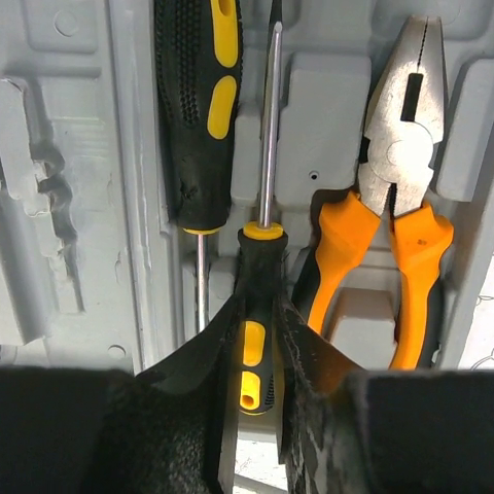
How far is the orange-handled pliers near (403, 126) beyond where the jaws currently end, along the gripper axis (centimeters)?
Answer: ~2.8 cm
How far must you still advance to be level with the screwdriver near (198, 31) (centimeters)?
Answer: ~3.7 cm
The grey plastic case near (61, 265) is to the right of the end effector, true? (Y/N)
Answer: N
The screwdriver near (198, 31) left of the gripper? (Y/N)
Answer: Y
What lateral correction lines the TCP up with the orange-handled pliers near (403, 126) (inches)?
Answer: 1.8 in to the right
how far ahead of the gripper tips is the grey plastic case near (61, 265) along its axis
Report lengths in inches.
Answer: ~0.9 in
